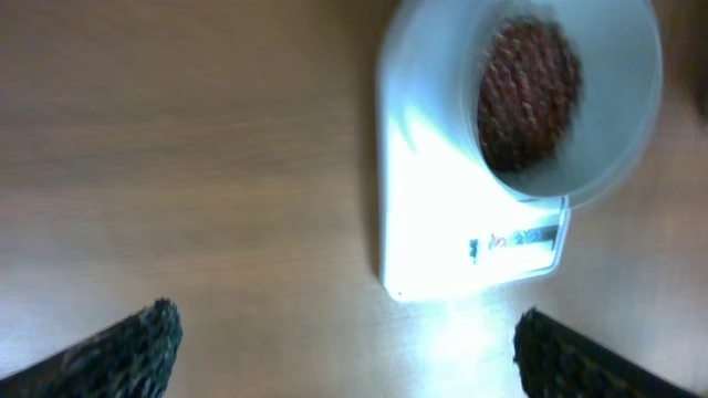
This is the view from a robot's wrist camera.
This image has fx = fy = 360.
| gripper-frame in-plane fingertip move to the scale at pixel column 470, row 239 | 85 millimetres to the right and 70 millimetres down. |
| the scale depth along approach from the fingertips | 154 millimetres. |
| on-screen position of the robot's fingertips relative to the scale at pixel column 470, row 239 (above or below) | Below. |
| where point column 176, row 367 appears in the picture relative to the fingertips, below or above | Below. |
